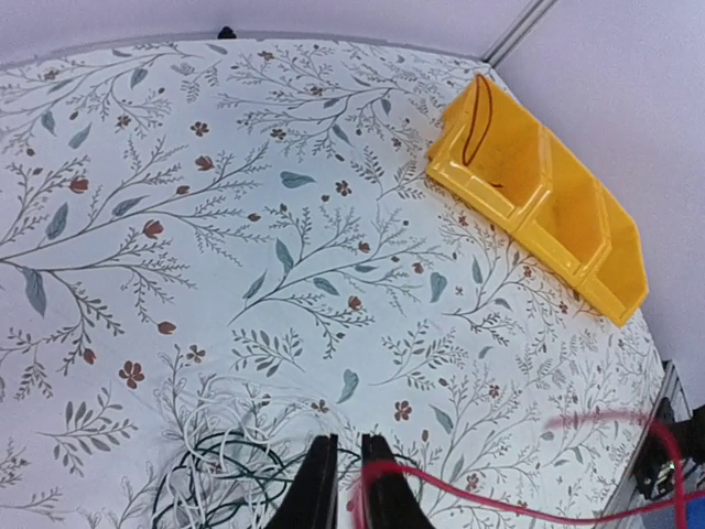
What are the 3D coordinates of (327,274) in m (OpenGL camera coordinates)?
(-0.017, -0.012, -0.297)

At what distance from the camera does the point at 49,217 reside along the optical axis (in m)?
0.21

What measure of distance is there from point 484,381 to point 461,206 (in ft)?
0.63

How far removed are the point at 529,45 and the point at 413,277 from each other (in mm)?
620

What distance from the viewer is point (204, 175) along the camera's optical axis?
285mm

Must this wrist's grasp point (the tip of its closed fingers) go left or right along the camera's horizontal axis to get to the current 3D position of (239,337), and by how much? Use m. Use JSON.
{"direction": "left", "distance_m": 0.075}

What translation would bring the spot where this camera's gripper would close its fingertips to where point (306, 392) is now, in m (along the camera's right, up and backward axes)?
(-0.030, -0.041, -0.156)

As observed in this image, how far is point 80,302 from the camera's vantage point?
205 mm

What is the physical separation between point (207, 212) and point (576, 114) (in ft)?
2.22

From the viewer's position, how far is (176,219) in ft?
0.85

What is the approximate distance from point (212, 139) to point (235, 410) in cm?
22.2

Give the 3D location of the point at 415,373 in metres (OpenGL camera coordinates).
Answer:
(0.054, -0.092, -0.293)

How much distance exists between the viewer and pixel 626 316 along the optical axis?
417 millimetres

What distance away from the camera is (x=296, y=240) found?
298 mm

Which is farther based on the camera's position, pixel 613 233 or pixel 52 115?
pixel 613 233

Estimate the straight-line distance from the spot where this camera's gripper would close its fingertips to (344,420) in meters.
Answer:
0.17

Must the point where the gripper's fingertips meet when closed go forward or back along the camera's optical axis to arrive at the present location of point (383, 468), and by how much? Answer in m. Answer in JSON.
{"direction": "back", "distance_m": 0.020}

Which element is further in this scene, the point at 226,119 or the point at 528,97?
the point at 528,97

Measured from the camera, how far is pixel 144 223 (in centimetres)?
24.8

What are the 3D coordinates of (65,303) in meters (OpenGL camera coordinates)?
(-0.189, -0.029, -0.200)

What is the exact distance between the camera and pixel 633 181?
540 millimetres

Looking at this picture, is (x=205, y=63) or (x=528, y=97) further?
(x=528, y=97)

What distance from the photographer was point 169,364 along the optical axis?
0.22m

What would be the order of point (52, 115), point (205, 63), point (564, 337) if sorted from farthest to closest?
1. point (564, 337)
2. point (205, 63)
3. point (52, 115)

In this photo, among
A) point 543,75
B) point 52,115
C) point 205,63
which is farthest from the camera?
point 543,75

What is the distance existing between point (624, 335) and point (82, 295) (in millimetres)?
673

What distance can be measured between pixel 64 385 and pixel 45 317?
0.05 m
